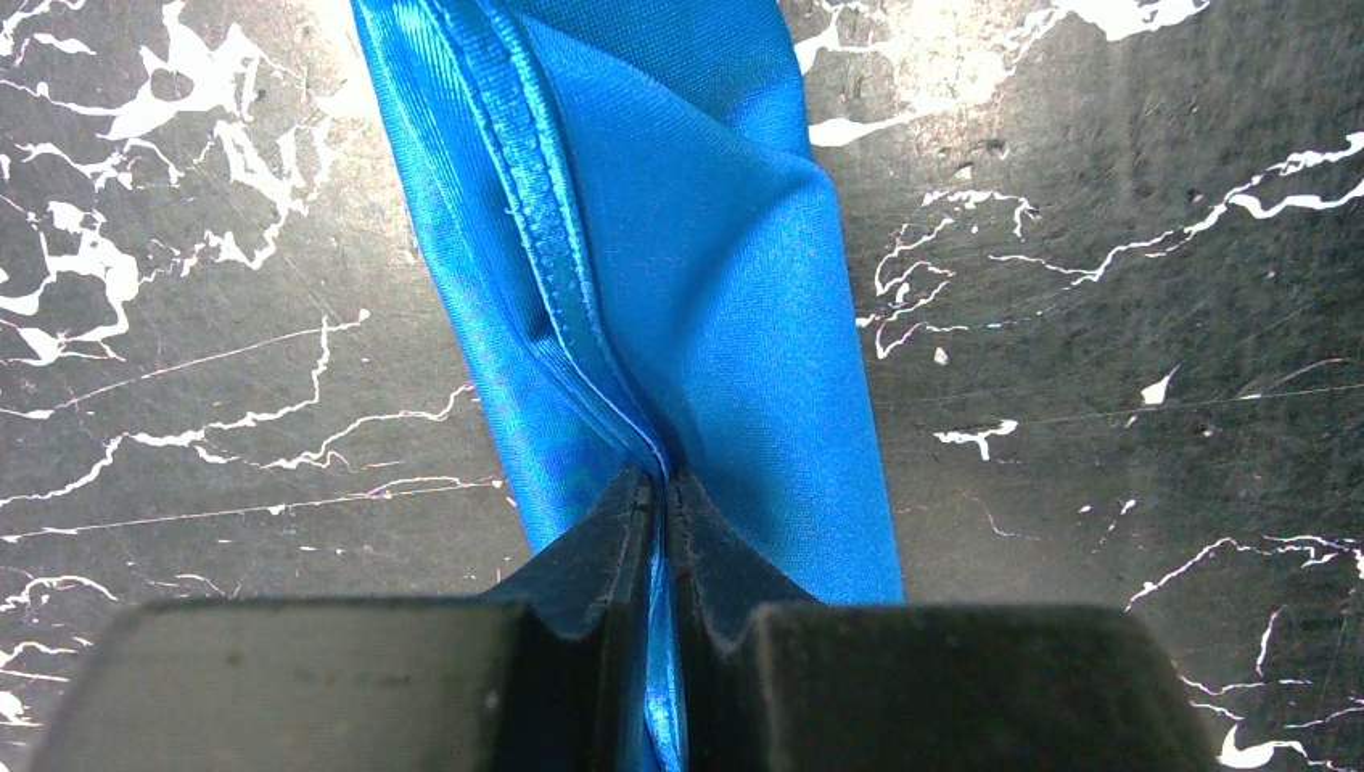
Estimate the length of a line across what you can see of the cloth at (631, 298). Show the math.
True size ≈ 7.7 cm
Edge pixels: (461, 347), (840, 240)
Size in pixels = √((840 − 461)² + (347 − 240)²) = 394 px
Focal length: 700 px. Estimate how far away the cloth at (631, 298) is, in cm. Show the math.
Depth = focal length × true size / size in pixels = 700 × 7.7 / 394 = 13.7 cm
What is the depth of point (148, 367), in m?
0.163
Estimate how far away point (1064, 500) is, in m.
0.147
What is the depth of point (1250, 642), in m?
0.153
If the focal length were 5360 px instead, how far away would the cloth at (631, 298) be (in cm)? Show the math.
Depth = focal length × true size / size in pixels = 5360 × 7.7 / 394 = 104.8 cm
